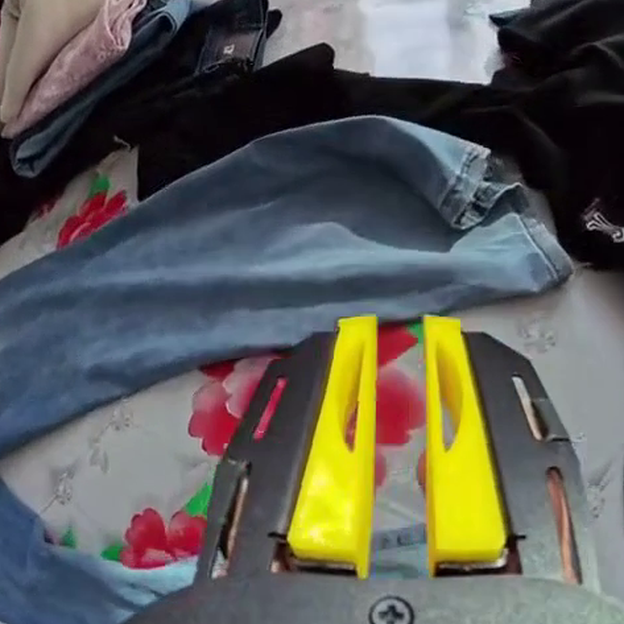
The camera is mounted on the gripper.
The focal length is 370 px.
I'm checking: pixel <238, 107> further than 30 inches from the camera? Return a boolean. false
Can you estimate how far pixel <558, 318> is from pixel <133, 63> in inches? 24.0 inches
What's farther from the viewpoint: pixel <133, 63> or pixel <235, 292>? pixel <133, 63>
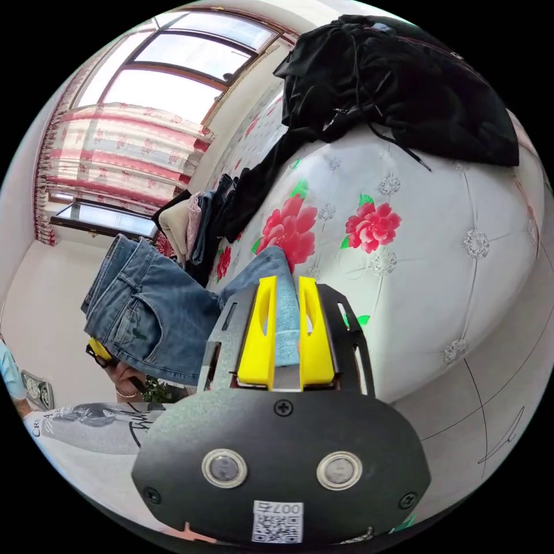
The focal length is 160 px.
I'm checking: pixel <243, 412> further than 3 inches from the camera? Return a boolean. false
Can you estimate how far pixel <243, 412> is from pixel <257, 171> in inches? 25.3 inches
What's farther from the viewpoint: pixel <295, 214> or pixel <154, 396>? pixel <154, 396>
